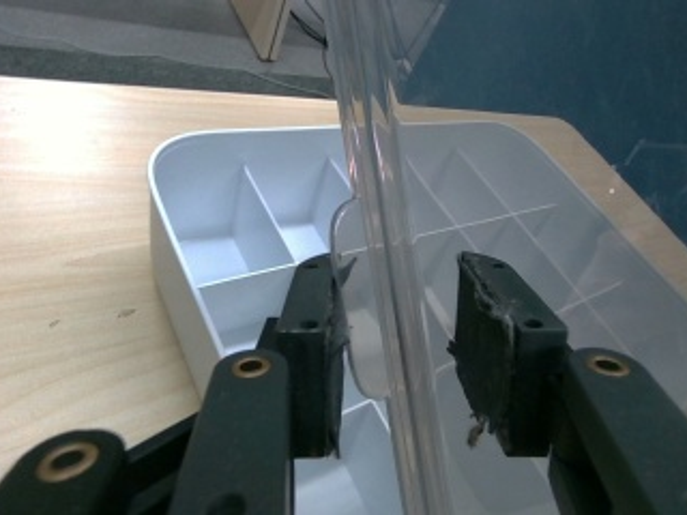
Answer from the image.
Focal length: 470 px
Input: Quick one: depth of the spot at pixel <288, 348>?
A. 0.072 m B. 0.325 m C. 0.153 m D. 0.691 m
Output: A
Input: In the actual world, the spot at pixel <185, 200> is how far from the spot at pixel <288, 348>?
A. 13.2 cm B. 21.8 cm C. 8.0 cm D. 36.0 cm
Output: B
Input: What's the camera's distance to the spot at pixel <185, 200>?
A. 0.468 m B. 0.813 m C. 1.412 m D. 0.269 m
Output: D
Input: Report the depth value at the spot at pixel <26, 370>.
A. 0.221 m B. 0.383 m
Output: A
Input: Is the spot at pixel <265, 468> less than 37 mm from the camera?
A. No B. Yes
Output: A
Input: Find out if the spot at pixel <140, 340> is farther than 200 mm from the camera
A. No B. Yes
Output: B
